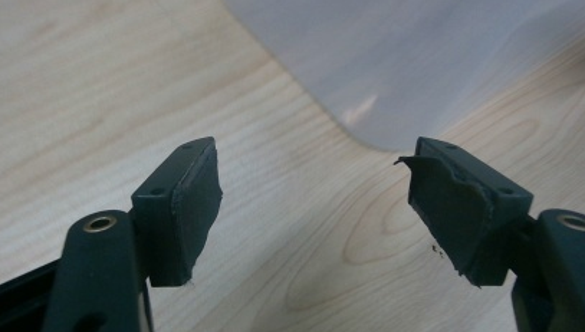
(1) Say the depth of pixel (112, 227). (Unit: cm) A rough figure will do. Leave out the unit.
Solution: 7
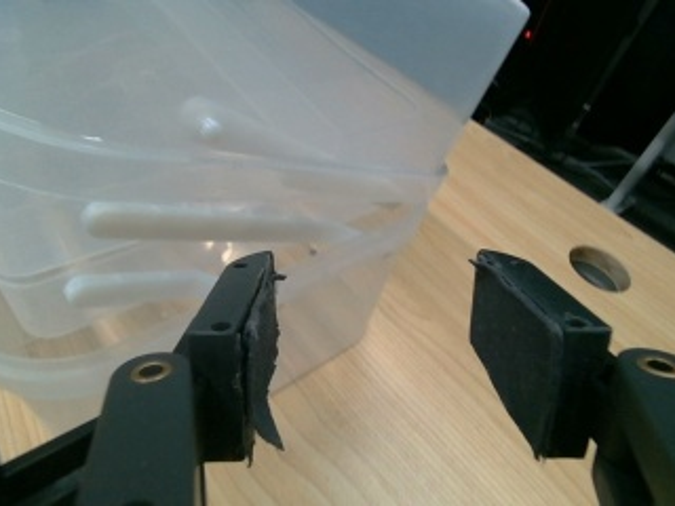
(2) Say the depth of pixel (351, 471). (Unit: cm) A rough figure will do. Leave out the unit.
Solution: 22
